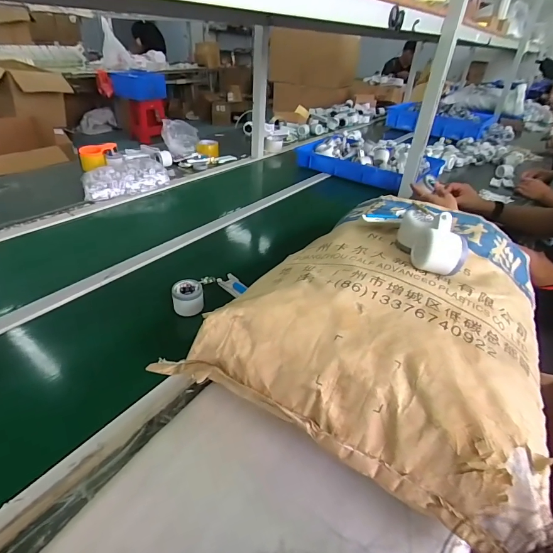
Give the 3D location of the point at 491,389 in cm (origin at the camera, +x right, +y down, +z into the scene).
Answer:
(22.1, 11.6, 36.2)

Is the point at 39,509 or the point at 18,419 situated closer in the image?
the point at 39,509

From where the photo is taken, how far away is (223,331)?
1.455ft

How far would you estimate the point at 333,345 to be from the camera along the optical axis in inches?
15.46

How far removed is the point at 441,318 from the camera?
413mm

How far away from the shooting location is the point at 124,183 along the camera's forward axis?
1.116 metres

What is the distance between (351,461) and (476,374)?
0.537 feet

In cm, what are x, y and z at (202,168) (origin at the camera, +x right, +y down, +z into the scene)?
(-30.0, -43.6, 141.1)

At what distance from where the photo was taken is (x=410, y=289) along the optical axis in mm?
446

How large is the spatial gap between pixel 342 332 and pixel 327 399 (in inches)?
2.97

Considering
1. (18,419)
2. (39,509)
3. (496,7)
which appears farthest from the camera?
(496,7)

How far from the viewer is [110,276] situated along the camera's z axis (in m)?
0.783

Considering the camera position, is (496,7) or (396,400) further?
(496,7)

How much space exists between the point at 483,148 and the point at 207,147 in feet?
4.297

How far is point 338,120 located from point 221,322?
2.004 meters

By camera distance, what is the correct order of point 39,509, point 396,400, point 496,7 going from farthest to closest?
point 496,7, point 39,509, point 396,400

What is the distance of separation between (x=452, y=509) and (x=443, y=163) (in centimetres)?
149.1

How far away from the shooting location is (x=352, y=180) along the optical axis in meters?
1.341

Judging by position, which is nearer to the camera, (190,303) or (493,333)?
(493,333)

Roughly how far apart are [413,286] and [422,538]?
11.58 inches

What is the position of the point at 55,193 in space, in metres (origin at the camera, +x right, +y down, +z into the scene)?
(-0.815, -0.307, 1.295)

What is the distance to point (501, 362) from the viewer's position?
1.283 feet

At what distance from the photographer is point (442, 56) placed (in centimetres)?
99.3
